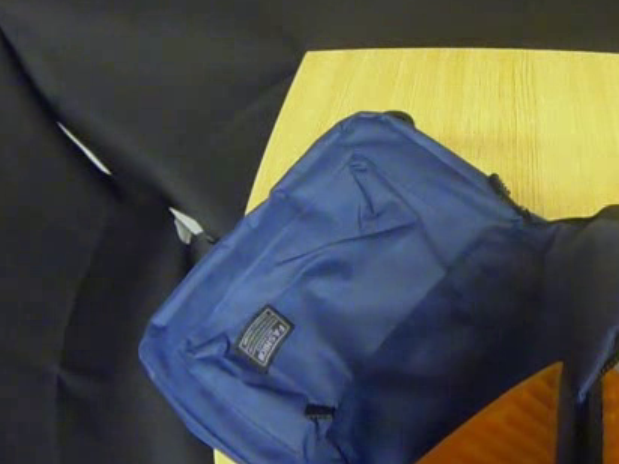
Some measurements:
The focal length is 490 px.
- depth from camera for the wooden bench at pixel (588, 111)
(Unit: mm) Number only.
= 462
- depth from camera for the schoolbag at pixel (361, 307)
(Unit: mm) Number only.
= 357
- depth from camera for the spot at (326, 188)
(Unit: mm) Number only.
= 376
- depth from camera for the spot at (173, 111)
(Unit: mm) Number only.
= 658
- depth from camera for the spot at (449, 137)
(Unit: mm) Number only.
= 505
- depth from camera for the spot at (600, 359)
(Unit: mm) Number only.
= 121
